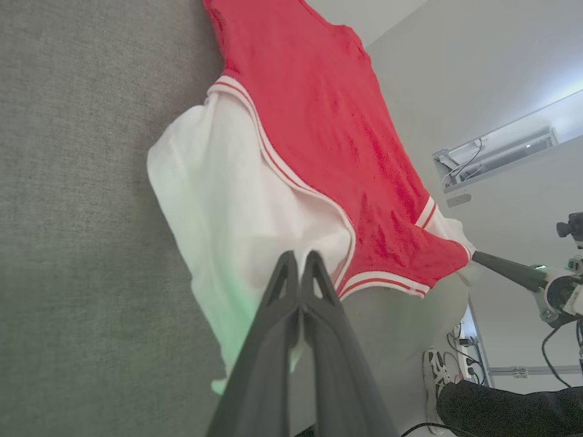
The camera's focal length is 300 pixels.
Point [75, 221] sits 14 cm from the camera.
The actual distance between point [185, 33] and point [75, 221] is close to 16 cm.
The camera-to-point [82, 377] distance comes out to 13 cm.
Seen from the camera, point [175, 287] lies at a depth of 17 cm.
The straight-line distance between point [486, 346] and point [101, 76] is 156 cm.
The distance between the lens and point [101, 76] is 16 cm.
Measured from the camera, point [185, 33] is 21 cm away.
